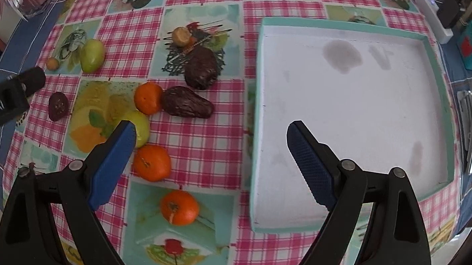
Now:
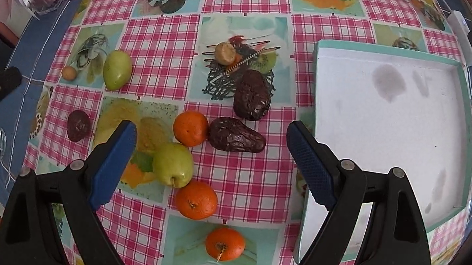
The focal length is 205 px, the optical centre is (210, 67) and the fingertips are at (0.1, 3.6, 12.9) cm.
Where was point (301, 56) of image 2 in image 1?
[250, 36]
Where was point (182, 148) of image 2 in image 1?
[140, 114]
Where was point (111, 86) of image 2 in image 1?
[86, 69]
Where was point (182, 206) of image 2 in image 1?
[139, 169]
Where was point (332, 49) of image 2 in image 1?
[278, 26]
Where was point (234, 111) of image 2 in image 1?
[185, 82]
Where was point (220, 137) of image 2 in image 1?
[170, 101]
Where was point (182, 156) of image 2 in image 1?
[138, 120]
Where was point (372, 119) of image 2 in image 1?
[324, 88]
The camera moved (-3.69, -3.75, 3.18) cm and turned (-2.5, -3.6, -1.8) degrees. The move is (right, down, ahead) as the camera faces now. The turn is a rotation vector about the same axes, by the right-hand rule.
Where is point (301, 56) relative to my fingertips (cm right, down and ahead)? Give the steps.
Same point in image 1: (250, 36)
Lens distortion: too large to triangulate
Depth by eye: about 22.6 cm
Right of the camera: about 10.8 cm
Down from the camera: about -1.2 cm
Offset = (right, down, depth) - fingertips = (10.8, -1.2, 22.6) - (0.1, 3.6, 12.9) = (10.7, -4.8, 9.7) cm
Would closing now pinch that exact spot? no
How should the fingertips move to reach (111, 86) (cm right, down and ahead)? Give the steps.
Same point in image 1: (86, 69)
Lens distortion: too large to triangulate
Depth by eye: about 23.3 cm
Right of the camera: about -12.3 cm
Down from the camera: about 2.4 cm
Offset = (right, down, depth) - fingertips = (-12.3, 2.4, 23.3) - (0.1, 3.6, 12.9) = (-12.4, -1.2, 10.4) cm
Would closing now pinch that exact spot? no
